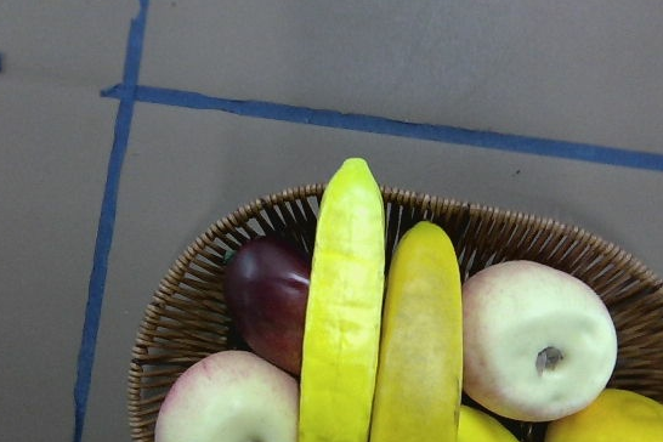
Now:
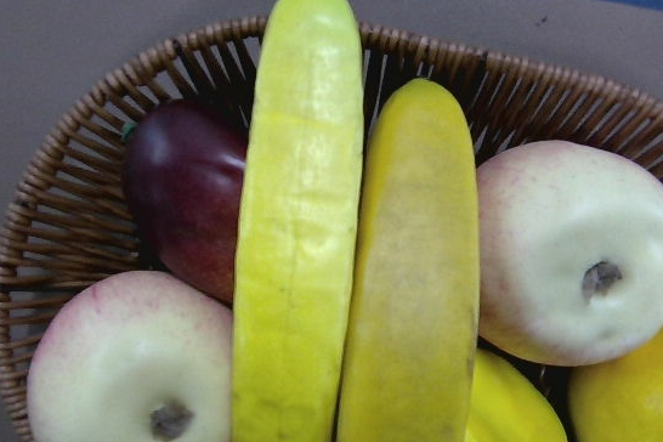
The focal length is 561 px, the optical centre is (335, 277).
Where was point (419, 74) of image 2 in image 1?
[425, 218]
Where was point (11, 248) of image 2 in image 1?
[146, 334]
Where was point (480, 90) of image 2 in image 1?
[467, 227]
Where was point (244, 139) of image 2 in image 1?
[307, 265]
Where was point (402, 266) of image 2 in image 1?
[410, 349]
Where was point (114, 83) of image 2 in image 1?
[221, 226]
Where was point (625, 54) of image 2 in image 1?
[580, 193]
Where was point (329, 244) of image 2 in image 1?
[362, 335]
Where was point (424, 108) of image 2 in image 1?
[426, 244]
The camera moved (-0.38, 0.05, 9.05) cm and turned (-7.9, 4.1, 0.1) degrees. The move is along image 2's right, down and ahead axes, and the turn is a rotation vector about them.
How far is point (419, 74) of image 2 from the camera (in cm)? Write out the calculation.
Same point in image 1: (425, 218)
Lens distortion: small
With the camera's turn undone = (425, 218) rotated by (7.9, -4.1, -0.1) degrees = (386, 139)
Disparity in y = 139 - 74 = 65 px
Pixels from centre = 139 - 277 = -138 px
Depth = (focal length · move down - pixels from centre · move ahead) / disparity = (561 · 0.05 - (-138) · 9.05) / 65 = (28.05 - (-1248.9)) / 65 = 1276.95 / 65 = 19.6 cm
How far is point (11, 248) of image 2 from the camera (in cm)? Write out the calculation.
Same point in image 1: (146, 334)
Lens distortion: small
With the camera's turn undone = (146, 334) rotated by (7.9, -4.1, -0.1) degrees = (101, 257)
Disparity in x = 101 - 11 = 90 px
Pixels from centre = 101 - 335 = -234 px
Depth = (focal length · move right - pixels from centre · move ahead) / disparity = (561 · (-0.38) - (-234) · 9.05) / 90 = (-213.18 - (-2117.7)) / 90 = 1904.52 / 90 = 21.2 cm
